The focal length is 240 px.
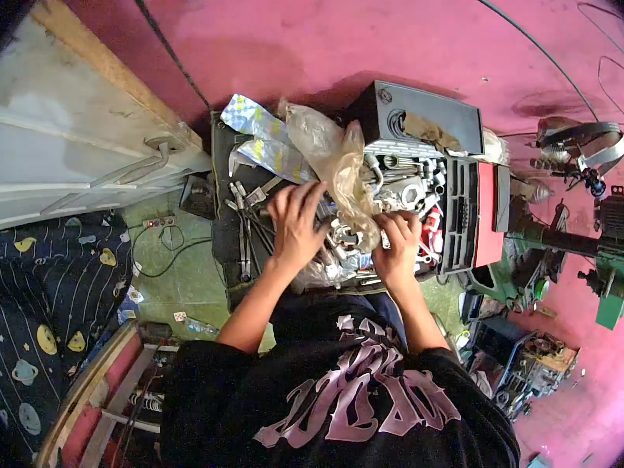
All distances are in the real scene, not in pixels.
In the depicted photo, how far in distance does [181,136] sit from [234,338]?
15.46 inches

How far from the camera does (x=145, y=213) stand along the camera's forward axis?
1.198 metres

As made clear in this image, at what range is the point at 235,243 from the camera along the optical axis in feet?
1.874

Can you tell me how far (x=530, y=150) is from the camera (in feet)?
3.642

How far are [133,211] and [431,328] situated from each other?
152.3 cm

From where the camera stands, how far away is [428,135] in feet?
1.303

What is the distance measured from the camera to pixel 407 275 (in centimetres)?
37.5

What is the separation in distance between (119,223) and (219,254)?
1.047 metres

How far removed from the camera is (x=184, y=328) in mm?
1249

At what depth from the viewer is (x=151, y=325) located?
1202 mm

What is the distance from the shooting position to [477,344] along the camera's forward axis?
66.65 inches

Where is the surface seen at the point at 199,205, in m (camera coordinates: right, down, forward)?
(-0.495, -0.124, 0.972)

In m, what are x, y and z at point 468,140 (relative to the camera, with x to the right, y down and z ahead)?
(0.357, -0.217, 0.437)

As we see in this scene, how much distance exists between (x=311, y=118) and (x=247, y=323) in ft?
1.385

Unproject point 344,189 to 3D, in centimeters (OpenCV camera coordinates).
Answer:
(5.4, -7.5, 40.0)

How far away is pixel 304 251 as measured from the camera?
0.403 metres
